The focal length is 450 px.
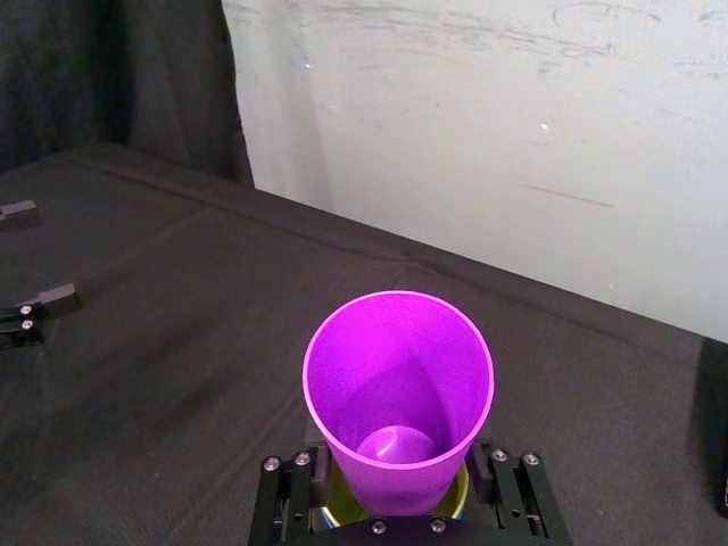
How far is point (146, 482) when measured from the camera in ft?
0.920

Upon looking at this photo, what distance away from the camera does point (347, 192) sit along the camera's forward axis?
0.862 meters

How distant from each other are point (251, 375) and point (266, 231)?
7.76 inches

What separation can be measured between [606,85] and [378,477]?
1.807ft

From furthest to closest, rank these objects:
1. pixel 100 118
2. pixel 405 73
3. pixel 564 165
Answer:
pixel 100 118 → pixel 405 73 → pixel 564 165

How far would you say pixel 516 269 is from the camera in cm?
73.4

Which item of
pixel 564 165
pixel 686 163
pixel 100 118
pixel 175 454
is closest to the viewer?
pixel 175 454

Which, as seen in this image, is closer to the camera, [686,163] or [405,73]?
[686,163]

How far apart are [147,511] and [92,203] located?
42.7 cm

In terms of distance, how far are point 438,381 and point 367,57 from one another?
0.629 metres

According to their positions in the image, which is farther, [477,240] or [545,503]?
[477,240]

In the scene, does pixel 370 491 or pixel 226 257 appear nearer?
pixel 370 491

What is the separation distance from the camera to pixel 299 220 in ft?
1.664

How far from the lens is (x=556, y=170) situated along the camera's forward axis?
0.607 m

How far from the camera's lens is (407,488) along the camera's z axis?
0.145 m

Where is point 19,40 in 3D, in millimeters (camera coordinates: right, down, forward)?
(-454, -313, 580)

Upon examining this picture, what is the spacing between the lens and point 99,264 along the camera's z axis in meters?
0.456

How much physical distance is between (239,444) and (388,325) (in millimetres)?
186

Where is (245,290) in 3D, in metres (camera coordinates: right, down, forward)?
(-0.115, 0.010, 0.419)

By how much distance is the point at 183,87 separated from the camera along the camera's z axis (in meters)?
0.734

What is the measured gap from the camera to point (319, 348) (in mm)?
156

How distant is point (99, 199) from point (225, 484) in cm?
44.1

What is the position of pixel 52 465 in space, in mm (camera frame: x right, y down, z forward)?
(-207, 122, 291)
